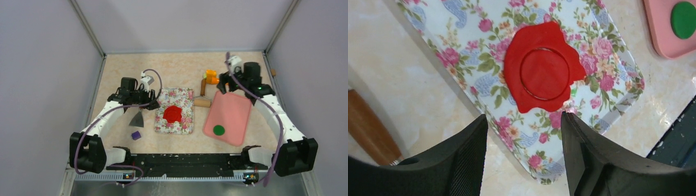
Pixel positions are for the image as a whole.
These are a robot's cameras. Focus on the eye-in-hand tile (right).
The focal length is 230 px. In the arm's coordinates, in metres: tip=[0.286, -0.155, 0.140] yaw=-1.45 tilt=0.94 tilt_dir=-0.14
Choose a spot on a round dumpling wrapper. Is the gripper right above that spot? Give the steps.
Round dumpling wrapper: pixel (544, 73)
Where the gripper would land: (492, 107)
Gap right in the picture ≈ 0.064 m
Gap up in the picture ≈ 0.043 m
Picture right, in the arm's axes = (cos(yaw), sin(yaw)) = (cos(-1.45), sin(-1.45)) = (0.121, -0.993)
Picture up, in the arm's axes = (-sin(yaw), cos(yaw)) = (0.993, 0.121)
Move = gap right × picture right + gap up × picture up = 0.064 × (0.121, -0.993) + 0.043 × (0.993, 0.121) = (0.050, -0.058) m
Goal = tip + move = (0.286, -0.155) + (0.050, -0.058) = (0.336, -0.213) m
Length of the move = √(0.050² + (-0.058)²) = 0.077 m
Lined up (within 0.02 m)? 0.077 ≥ 0.02, so no
